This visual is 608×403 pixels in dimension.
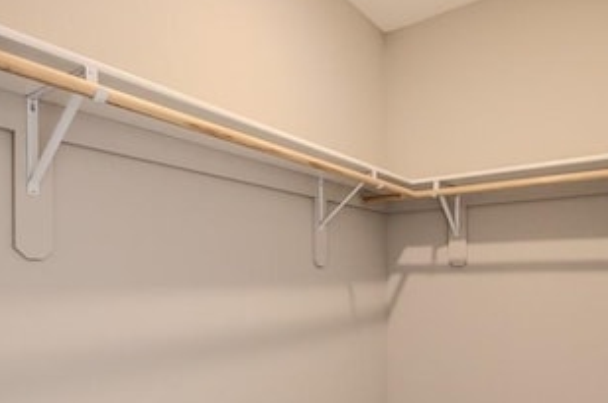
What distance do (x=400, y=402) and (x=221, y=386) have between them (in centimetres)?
113

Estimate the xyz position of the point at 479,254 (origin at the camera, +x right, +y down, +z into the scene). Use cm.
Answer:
(76, 25, 205)

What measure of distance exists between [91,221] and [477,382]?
5.54 feet

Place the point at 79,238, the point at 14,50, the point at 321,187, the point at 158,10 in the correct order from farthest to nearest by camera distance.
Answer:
the point at 321,187 → the point at 158,10 → the point at 79,238 → the point at 14,50

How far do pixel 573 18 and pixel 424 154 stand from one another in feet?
2.51

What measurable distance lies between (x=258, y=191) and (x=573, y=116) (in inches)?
51.0

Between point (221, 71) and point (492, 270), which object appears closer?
point (221, 71)

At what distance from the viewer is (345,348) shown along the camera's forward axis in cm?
196

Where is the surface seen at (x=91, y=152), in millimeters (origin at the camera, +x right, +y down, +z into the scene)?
(-513, -107, 1187)

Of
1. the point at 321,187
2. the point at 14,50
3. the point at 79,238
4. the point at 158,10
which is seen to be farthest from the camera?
the point at 321,187

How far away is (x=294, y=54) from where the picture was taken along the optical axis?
1942 millimetres

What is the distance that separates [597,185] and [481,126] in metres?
0.54

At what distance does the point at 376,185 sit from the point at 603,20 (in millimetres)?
1087

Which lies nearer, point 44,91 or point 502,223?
point 44,91

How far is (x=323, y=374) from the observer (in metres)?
1.82

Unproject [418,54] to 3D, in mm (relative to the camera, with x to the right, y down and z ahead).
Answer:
(549, -676, 2403)

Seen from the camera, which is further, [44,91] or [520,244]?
[520,244]

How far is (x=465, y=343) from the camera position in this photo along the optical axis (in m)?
2.02

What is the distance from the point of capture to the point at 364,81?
7.71 feet

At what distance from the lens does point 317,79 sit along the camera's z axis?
2.04 m

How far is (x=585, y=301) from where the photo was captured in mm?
1799

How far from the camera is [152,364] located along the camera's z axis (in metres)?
1.23

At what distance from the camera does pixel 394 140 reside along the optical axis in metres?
2.43
